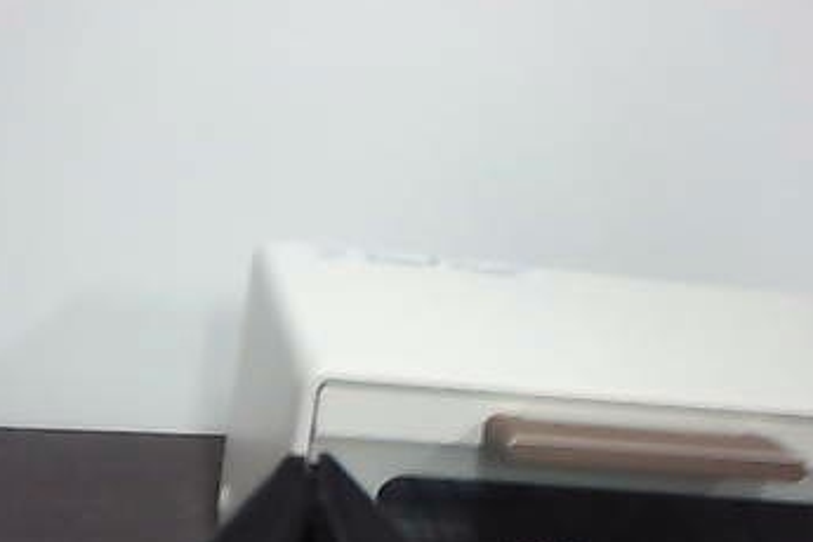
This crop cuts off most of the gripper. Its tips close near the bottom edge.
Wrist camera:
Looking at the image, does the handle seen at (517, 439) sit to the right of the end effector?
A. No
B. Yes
B.

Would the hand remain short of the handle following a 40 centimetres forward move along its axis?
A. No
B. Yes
A.

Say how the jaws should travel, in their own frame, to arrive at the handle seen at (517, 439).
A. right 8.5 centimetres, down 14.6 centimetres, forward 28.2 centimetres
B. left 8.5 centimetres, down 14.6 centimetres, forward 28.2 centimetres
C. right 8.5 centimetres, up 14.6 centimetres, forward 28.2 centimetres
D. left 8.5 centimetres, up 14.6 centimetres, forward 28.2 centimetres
A.

